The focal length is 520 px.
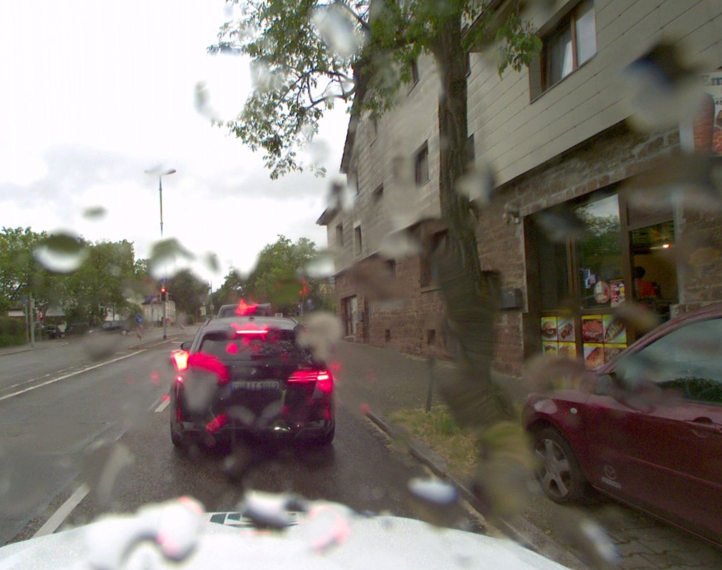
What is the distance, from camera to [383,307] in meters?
19.5

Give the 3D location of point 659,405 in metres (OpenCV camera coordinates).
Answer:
(1.57, 0.67, 3.28)

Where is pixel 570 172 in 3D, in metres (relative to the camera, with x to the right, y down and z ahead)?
(3.15, -1.74, 9.39)

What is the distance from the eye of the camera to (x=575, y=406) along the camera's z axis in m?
3.96

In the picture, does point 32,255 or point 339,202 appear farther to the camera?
point 32,255

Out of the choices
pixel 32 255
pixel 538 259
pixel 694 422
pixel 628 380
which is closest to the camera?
pixel 694 422

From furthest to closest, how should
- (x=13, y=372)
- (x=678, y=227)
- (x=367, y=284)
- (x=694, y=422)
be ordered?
1. (x=367, y=284)
2. (x=13, y=372)
3. (x=678, y=227)
4. (x=694, y=422)

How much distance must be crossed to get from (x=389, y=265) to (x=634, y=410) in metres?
16.3

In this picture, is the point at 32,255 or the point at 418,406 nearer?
the point at 418,406

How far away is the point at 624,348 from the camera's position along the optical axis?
12.2ft

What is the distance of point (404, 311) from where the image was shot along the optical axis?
17375 mm

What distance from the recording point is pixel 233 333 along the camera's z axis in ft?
17.2

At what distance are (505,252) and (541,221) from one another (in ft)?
3.23

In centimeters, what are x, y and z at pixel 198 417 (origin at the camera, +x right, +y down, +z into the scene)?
(-169, 136, 513)

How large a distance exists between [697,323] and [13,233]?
61.8 m

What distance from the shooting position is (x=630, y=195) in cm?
848

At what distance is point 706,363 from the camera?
2980 mm

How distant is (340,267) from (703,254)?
18438 millimetres

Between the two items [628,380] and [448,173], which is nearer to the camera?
[628,380]

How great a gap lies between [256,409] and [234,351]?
0.63 metres

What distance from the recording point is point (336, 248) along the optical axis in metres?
25.8

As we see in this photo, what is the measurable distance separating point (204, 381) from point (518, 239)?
753 cm

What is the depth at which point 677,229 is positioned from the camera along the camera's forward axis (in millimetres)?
7492
